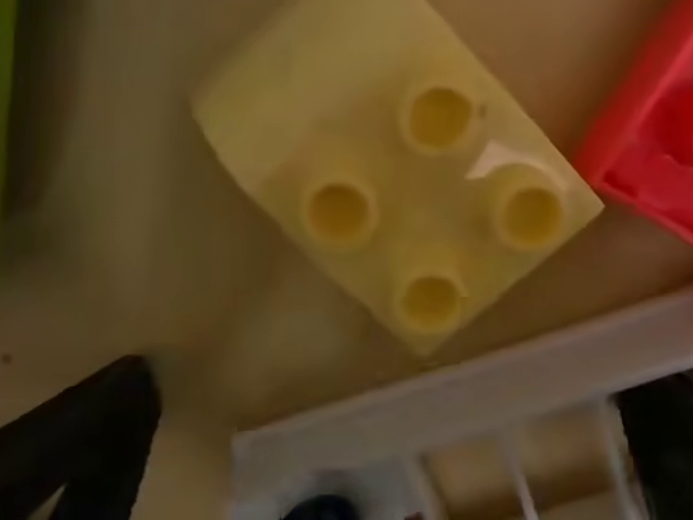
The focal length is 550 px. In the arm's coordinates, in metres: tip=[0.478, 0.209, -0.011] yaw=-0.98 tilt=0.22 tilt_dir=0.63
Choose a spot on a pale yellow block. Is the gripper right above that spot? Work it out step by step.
Pale yellow block: pixel (353, 116)
Where the gripper would land: (385, 388)
Gap right in the image: about -0.004 m
Gap up in the image: about 0.048 m
Image right, in the arm's axes = (cos(yaw), sin(yaw)) = (cos(-0.98), sin(-0.98)) = (0.557, -0.830)
Image up, in the arm's axes = (-sin(yaw), cos(yaw)) = (0.830, 0.557)
Move = gap right * image right + gap up * image up = -0.004 * (0.557, -0.830) + 0.048 * (0.830, 0.557) = (0.038, 0.030) m
Goal = tip + move = (0.478, 0.209) + (0.038, 0.030) = (0.516, 0.239) m
Length of the move = sqrt(0.038^2 + 0.030^2) = 0.048 m
Lined up (within 0.02 m)? 0.048 >= 0.02, so no
